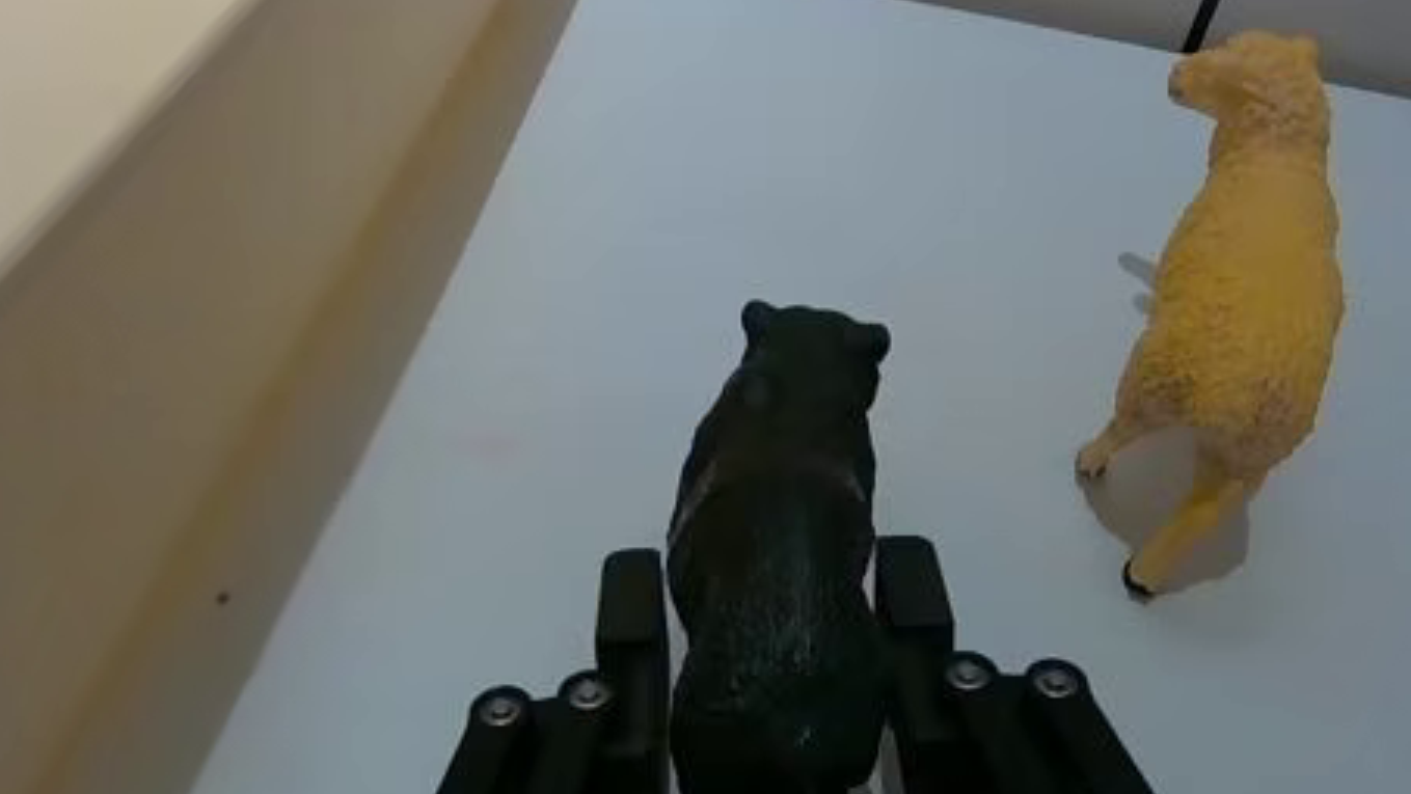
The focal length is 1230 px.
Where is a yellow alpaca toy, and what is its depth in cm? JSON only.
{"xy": [1231, 356], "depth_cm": 18.6}
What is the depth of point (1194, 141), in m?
0.317
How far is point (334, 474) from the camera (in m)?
0.210
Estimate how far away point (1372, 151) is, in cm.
32.6
